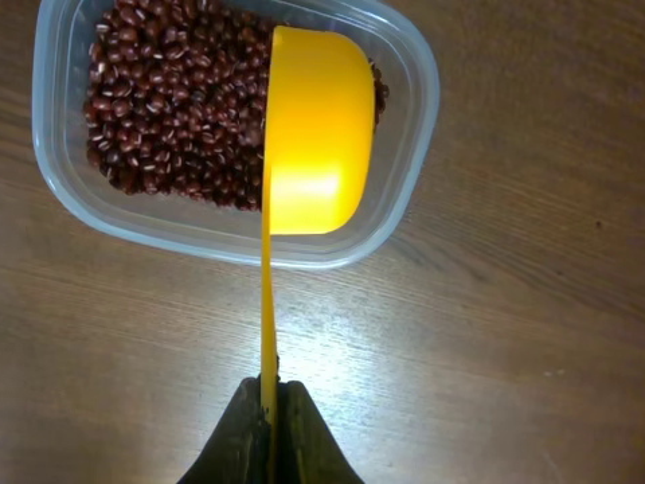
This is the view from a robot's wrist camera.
the depth at point column 207, row 362?
30.0 centimetres
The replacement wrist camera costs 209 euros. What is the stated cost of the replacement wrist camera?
209 euros
If I'm looking through this camera, how far away is the tub at column 54, row 160?
16.4 centimetres
Of point column 613, row 252 and point column 563, row 426, which is a longer way from the camera?
point column 563, row 426
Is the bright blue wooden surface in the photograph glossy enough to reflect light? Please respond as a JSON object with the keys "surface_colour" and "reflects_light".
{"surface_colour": "brown, not bright blue", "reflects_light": true}
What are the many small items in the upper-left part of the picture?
Dark red beans
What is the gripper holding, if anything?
A yellow scoop
